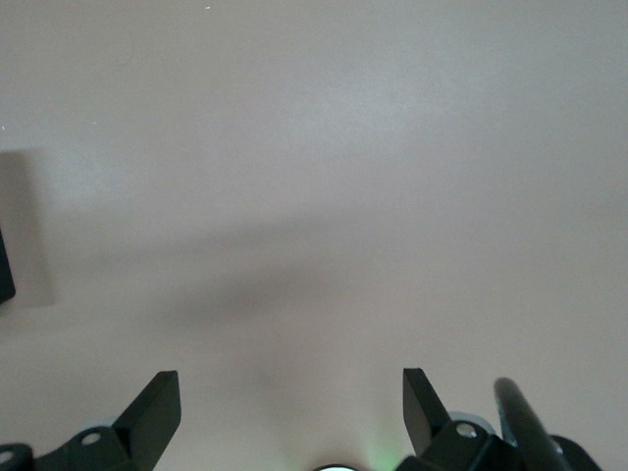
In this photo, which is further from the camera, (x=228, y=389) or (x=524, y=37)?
(x=228, y=389)

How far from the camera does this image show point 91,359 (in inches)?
25.98

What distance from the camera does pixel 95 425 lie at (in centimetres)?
69.0

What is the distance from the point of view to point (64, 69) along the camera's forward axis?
1.850 feet

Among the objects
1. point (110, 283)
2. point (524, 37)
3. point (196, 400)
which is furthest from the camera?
point (196, 400)

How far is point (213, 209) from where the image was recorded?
603 mm

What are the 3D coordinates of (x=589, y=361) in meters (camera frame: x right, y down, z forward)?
(0.468, 0.214, 0.645)

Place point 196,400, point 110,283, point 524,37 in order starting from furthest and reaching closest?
1. point 196,400
2. point 110,283
3. point 524,37

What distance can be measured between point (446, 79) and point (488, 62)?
0.210 ft

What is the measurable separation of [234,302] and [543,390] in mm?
557

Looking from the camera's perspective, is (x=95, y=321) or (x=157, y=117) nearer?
(x=157, y=117)

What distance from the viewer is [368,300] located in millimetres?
629

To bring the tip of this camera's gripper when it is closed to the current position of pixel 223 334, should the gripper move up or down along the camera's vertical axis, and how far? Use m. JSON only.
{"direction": "down", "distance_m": 0.106}

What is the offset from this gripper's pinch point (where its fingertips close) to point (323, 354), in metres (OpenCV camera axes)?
(0.022, 0.142, 0.487)

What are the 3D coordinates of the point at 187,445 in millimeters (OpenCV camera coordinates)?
(-236, 384, 692)

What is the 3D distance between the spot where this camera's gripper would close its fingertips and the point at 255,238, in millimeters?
460

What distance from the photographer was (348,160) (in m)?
0.584

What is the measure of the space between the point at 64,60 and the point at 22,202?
23.4cm

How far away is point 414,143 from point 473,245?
0.189 m

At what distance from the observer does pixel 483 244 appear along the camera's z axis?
1.991 feet

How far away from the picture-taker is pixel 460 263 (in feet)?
2.014

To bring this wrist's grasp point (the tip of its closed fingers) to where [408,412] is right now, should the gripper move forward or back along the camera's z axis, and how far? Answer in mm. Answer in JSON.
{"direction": "back", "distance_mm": 27}

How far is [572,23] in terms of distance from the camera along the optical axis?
540mm

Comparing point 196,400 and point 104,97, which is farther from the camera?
point 196,400

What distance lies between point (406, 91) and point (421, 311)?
0.349 m

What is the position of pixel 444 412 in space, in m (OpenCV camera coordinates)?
(0.039, 0.054, 0.116)

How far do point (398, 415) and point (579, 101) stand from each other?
58.5 centimetres
